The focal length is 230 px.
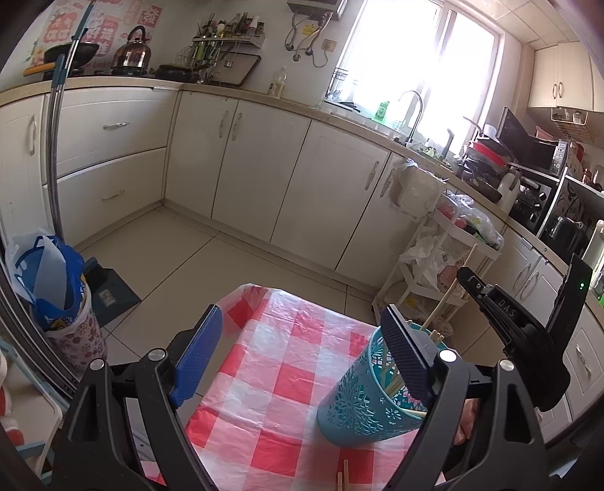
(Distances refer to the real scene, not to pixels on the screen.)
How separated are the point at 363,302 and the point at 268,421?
107.5cm

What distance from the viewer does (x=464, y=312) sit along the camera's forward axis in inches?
39.59

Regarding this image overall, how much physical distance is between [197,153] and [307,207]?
671 mm

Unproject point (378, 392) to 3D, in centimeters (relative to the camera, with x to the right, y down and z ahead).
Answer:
(6.9, 12.9, 16.6)

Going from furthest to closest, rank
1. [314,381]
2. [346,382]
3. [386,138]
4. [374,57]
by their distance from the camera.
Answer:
[374,57]
[386,138]
[314,381]
[346,382]

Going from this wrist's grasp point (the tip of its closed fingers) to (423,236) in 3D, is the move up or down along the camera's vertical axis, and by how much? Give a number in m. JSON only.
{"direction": "up", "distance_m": 0.074}

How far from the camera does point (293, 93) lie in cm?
131.9

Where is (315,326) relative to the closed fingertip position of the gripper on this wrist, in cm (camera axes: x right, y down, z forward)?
(2.8, 11.7, 28.6)

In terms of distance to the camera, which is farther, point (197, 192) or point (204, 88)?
point (197, 192)

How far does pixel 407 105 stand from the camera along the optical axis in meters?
1.25

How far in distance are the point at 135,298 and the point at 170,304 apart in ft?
0.52

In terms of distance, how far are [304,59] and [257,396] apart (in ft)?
5.72

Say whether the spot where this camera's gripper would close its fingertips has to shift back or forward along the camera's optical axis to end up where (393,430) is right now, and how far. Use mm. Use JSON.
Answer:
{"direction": "forward", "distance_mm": 34}

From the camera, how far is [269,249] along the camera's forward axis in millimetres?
1288

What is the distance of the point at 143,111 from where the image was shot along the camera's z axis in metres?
0.79

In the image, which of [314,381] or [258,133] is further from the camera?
[258,133]

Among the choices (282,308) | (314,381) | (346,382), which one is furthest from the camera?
(282,308)

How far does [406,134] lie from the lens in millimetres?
1317

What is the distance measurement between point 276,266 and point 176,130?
97.1cm

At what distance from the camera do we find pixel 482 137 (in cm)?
103.2

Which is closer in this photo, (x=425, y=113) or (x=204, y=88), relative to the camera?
(x=204, y=88)

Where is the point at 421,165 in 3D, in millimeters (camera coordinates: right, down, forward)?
(550, -364, 908)

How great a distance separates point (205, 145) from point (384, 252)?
1.10 m

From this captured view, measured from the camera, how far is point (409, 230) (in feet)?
3.49

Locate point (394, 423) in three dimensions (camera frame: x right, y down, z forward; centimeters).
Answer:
(8.9, 16.8, 15.7)

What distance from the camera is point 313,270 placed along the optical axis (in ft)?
4.26

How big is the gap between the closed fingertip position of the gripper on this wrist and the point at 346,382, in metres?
0.16
